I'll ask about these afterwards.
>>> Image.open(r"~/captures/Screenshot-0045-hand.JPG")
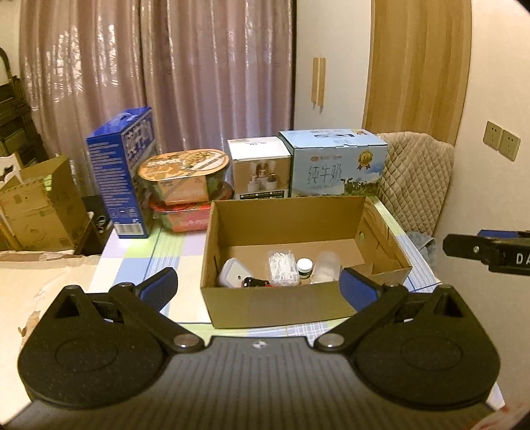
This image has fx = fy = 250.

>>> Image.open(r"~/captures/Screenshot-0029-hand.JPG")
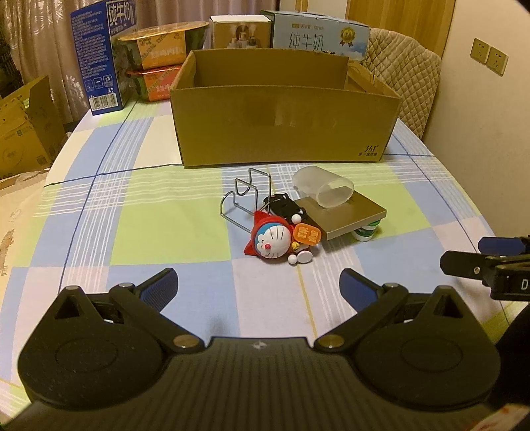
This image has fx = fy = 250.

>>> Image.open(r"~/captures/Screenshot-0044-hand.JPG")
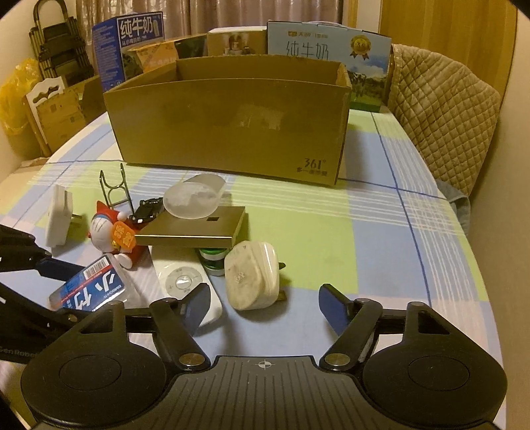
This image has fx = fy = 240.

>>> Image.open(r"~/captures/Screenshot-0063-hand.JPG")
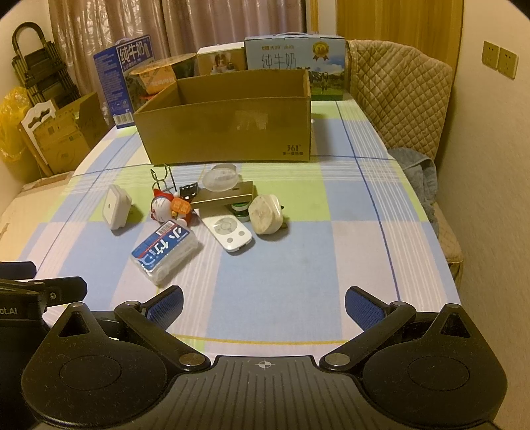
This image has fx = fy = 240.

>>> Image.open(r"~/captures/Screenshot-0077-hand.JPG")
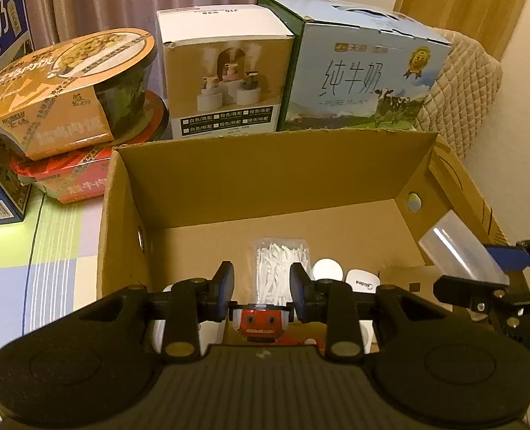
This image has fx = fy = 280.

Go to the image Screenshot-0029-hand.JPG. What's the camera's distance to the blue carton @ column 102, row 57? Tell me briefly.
It's 0.376 metres away.
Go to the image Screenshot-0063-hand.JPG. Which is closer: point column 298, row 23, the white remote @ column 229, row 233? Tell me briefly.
Looks like the white remote @ column 229, row 233.
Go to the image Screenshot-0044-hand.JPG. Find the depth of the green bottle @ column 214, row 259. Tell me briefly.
The green bottle @ column 214, row 259 sits about 0.201 metres away.
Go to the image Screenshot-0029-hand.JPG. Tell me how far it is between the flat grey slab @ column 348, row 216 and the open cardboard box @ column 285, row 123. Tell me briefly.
Just about 0.149 metres.
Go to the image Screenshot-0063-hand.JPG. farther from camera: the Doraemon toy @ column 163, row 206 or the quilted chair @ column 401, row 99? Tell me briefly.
The quilted chair is further.
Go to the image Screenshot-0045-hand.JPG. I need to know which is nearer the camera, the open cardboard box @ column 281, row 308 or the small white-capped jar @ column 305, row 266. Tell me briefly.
The nearer one is the open cardboard box.
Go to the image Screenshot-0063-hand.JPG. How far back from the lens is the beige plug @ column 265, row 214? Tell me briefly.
Maybe 0.314 metres.
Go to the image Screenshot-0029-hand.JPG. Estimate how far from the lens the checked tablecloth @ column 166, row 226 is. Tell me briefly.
0.290 metres.
